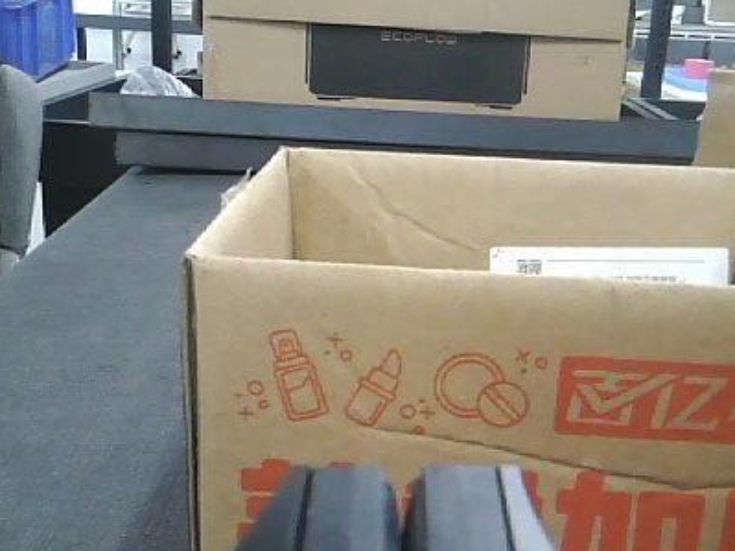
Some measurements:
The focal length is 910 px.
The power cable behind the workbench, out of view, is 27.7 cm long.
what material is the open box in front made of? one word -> Cardboard
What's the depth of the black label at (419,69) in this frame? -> around 101.0 cm
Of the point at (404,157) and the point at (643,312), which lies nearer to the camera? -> the point at (643,312)
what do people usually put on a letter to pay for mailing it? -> A postage stamp
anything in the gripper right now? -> No, nothing visible
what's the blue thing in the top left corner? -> It's a blue plastic bin.
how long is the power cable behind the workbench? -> The power cable is 27.7 cm long.
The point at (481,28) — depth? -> around 101.1 cm
